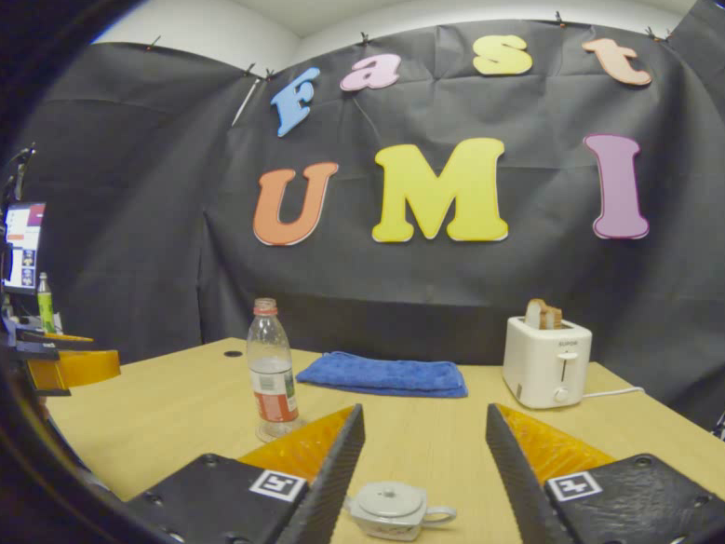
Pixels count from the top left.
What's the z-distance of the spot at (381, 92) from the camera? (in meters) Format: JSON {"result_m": 0.848}
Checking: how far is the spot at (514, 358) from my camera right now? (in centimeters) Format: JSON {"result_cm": 53.0}
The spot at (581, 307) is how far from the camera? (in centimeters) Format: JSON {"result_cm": 56.7}
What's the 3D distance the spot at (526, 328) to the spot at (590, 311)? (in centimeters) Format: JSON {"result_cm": 24.7}
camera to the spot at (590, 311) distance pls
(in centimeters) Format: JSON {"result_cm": 55.6}
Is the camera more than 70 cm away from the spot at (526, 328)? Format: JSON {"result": false}
